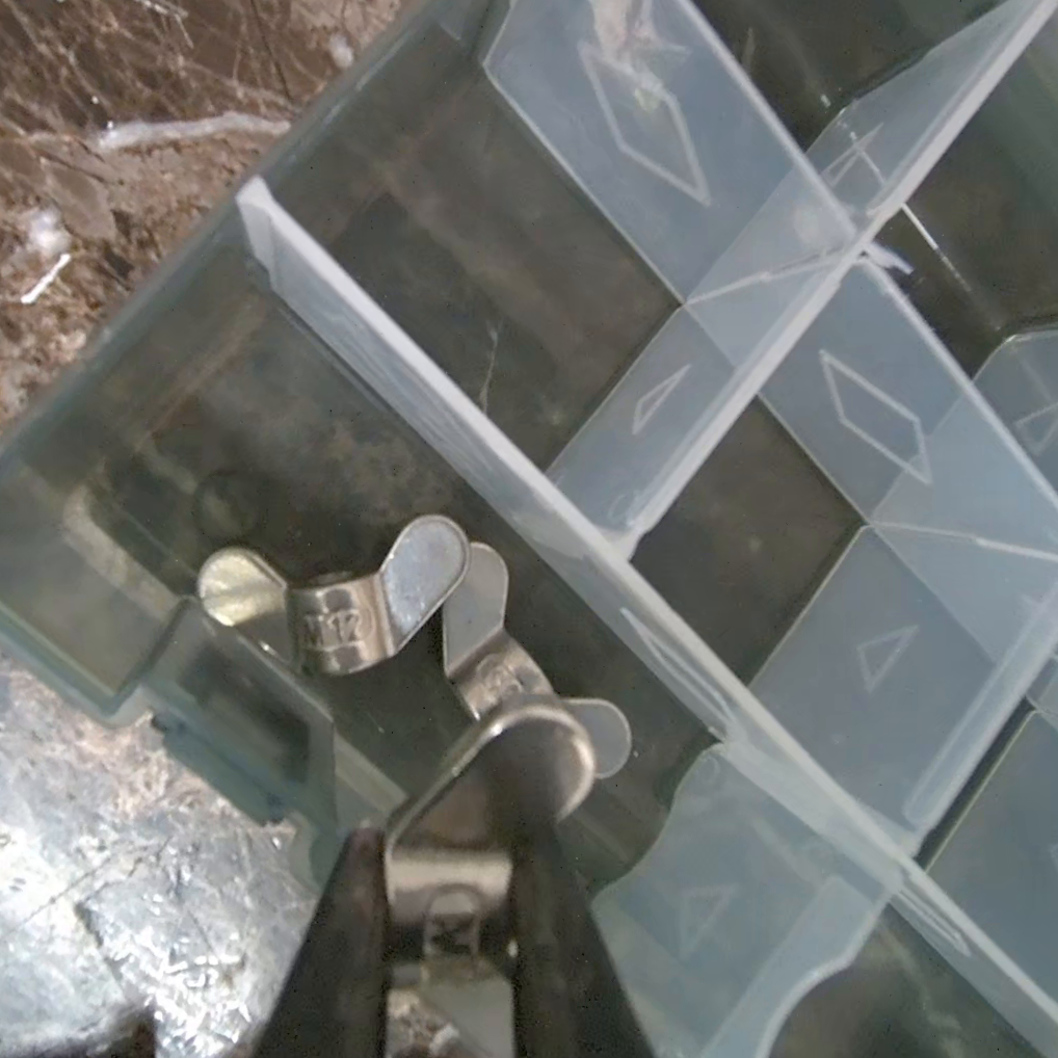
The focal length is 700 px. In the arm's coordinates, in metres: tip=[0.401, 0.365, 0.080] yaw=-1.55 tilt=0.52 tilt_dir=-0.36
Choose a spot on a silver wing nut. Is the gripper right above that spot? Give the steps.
Silver wing nut: at (532, 752)
Going straight down, the gripper lands at: (452, 866)
Offset right in the image ≈ 0.008 m
Offset up in the image ≈ 0.016 m
Image right, in the arm's axes = (cos(yaw), sin(yaw)) = (cos(-1.55), sin(-1.55)) = (0.021, -1.000)
Image up, in the arm's axes = (-sin(yaw), cos(yaw)) = (1.000, 0.021)
Move = offset right × image right + offset up × image up = 0.008 × (0.021, -1.000) + 0.016 × (1.000, 0.021) = (0.016, -0.008) m
Target = tip + move = (0.401, 0.365) + (0.016, -0.008) = (0.417, 0.357) m
Distance to move = √(0.016² + (-0.008)²) = 0.018 m
Lined up (within 0.02 m)? 0.018 < 0.02, so yes
